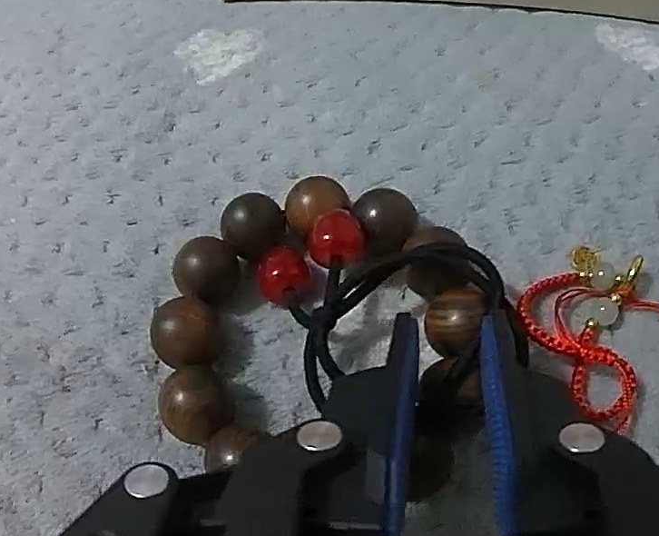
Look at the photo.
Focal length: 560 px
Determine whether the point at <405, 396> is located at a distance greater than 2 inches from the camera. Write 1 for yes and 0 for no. 1
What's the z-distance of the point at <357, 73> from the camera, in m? 0.212
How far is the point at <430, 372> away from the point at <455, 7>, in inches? 7.2
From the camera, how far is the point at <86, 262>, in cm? 16.7
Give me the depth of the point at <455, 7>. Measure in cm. 23.7
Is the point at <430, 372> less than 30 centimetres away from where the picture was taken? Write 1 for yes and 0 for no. 1
